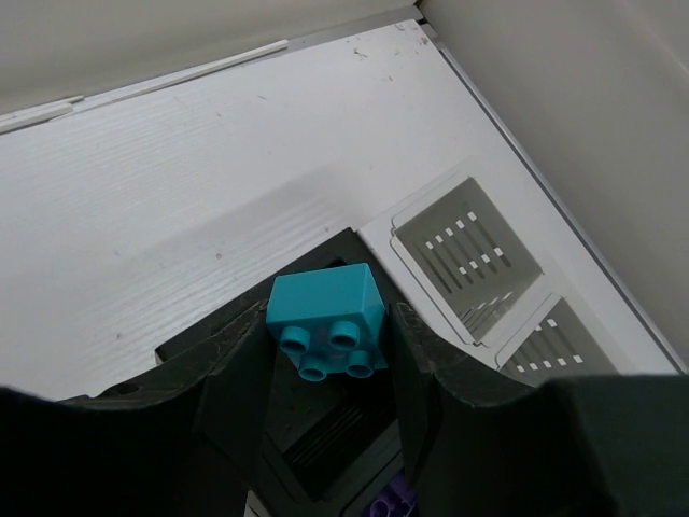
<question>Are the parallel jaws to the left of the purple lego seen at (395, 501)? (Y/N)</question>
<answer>Y</answer>
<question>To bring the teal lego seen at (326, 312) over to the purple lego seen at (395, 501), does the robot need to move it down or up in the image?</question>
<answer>Down</answer>
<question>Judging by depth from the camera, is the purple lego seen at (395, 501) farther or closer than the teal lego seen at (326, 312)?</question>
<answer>Farther</answer>
